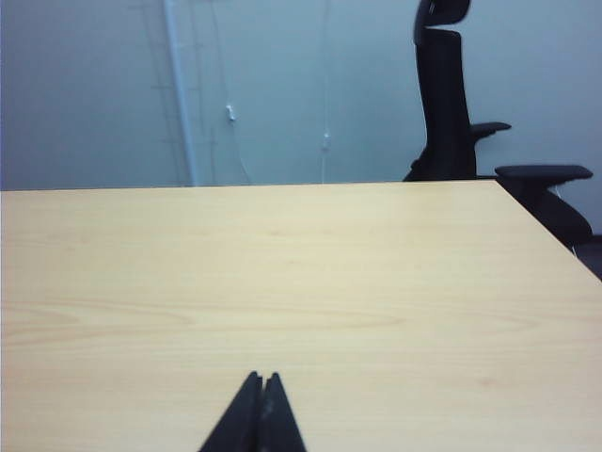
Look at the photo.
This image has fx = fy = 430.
Is the spot at pixel column 102, row 35 nearer than 0.84 m to the camera or not? Write 1 for yes and 0 for no. 0
Camera-to-spot at pixel column 269, row 289 range? I'd say 0.46 m.
Which one is closer to the lens, the spot at pixel column 262, row 164 or the spot at pixel column 431, row 267, in this image? The spot at pixel column 431, row 267 is in front.
Let me know the depth of the spot at pixel column 362, row 56. It's about 1.87 m away.
Report the point-to-point distance between the spot at pixel column 269, row 289 and the spot at pixel column 151, row 143. My estimate is 1.81 m.
Along the viewing direction, how far away is the spot at pixel column 151, row 143? Depth: 2.06 m.
Estimate the distance that separates the spot at pixel column 431, row 267 and the spot at pixel column 362, row 56. About 1.59 m.
Distance, the spot at pixel column 102, row 35 to the spot at pixel column 538, row 113? That's roughly 1.92 m.
